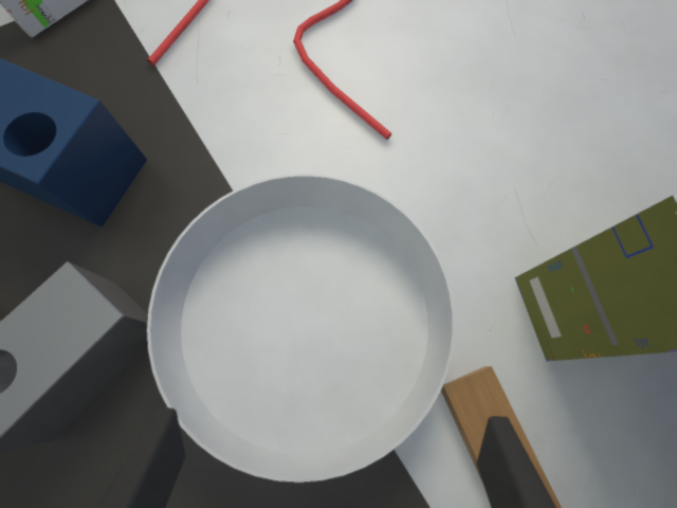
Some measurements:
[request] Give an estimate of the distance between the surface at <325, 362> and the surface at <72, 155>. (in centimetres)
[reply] 14.9 cm
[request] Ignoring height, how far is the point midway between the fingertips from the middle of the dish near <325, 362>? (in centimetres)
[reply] 4.7 cm
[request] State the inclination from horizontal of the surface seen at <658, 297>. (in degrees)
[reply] 90 degrees
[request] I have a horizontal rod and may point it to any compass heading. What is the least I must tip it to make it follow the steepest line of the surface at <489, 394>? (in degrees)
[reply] 0 degrees
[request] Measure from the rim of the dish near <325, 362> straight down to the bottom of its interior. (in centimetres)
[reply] 2.7 cm
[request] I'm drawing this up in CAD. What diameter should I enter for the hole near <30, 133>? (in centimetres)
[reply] 2.2 cm
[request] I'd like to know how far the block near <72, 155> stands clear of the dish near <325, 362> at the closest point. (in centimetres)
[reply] 5.4 cm
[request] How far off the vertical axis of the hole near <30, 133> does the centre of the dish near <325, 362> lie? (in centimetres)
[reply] 13.9 cm
